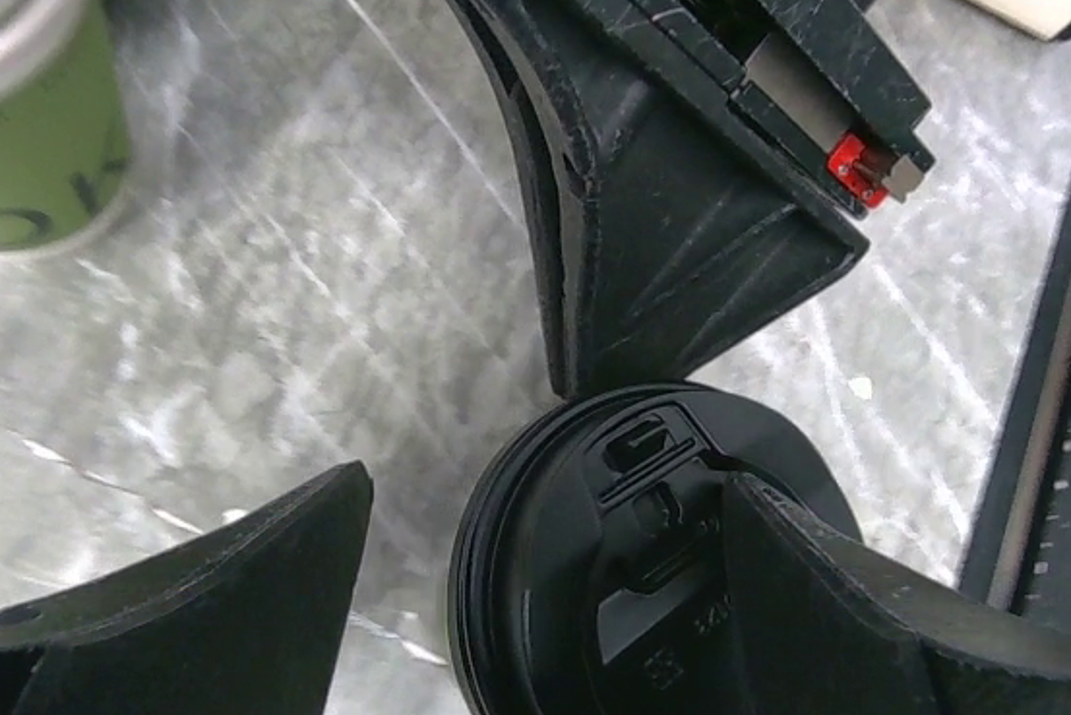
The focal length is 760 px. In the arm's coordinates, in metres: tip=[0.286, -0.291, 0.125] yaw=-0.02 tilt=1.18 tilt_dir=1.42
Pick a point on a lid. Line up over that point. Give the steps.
Lid: at (595, 650)
Spot straight below the gripper: (542, 488)
Error right in the image ≈ 0.006 m
Error up in the image ≈ -0.030 m
Image right, in the arm's axes = (cos(yaw), sin(yaw)) = (cos(-0.02), sin(-0.02)) = (1.000, -0.020)
Image up, in the arm's axes = (-sin(yaw), cos(yaw)) = (0.020, 1.000)
Move = error right × image right + error up × image up = 0.006 × (1.000, -0.020) + (-0.030) × (0.020, 1.000) = (0.005, -0.030) m
Target = tip + move = (0.286, -0.291) + (0.005, -0.030) = (0.291, -0.321) m
Distance to move = √(0.005² + (-0.030)²) = 0.030 m
Lined up before the move (within 0.02 m)? 0.030 ≥ 0.02, so no
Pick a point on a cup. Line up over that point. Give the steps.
Cup: at (43, 152)
Spot straight below the gripper: (542, 488)
Error right in the image ≈ -0.112 m
Error up in the image ≈ 0.078 m
Image right, in the arm's axes = (cos(yaw), sin(yaw)) = (cos(-0.02), sin(-0.02)) = (1.000, -0.020)
Image up, in the arm's axes = (-sin(yaw), cos(yaw)) = (0.020, 1.000)
Move = error right × image right + error up × image up = -0.112 × (1.000, -0.020) + 0.078 × (0.020, 1.000) = (-0.110, 0.080) m
Target = tip + move = (0.286, -0.291) + (-0.110, 0.080) = (0.176, -0.211) m
Distance to move = √((-0.110)² + 0.080²) = 0.136 m
Lined up before the move (within 0.02 m)? 0.136 ≥ 0.02, so no
